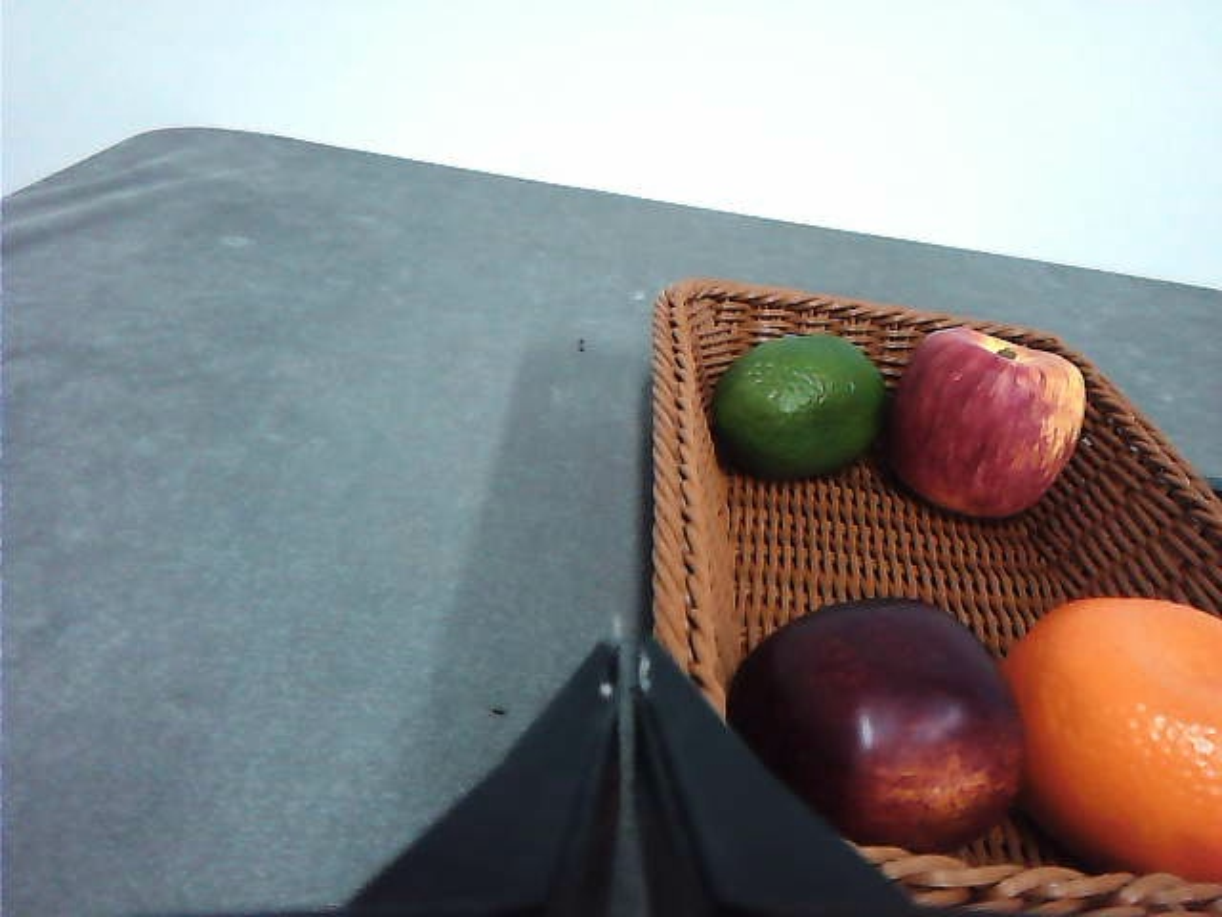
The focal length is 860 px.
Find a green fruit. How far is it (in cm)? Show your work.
Position in the image: (799, 405)
Edges: (713, 407), (883, 407)
Apparent span = 883 - 713 = 170 px
Physical span ≈ 7.0 cm
Depth = focal length · physical span / apparent span = 860 · 7.0 / 170 = 35.4 cm
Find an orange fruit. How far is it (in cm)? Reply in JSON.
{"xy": [1129, 736], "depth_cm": 20.2}
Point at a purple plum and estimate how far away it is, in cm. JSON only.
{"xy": [879, 723], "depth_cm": 19.0}
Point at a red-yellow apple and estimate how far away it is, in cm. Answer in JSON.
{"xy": [984, 419], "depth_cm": 32.7}
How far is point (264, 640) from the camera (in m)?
0.267
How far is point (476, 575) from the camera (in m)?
0.306
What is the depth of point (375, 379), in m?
0.408
